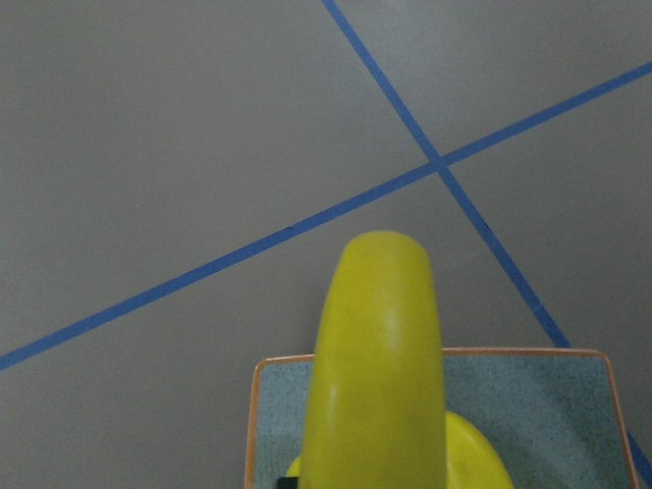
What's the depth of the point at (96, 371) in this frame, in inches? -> 13.1 inches
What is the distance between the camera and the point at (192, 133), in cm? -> 39.7 centimetres
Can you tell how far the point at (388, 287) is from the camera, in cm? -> 13.2 centimetres
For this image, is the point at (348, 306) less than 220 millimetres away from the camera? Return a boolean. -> True
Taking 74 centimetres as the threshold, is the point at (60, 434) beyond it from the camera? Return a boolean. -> False
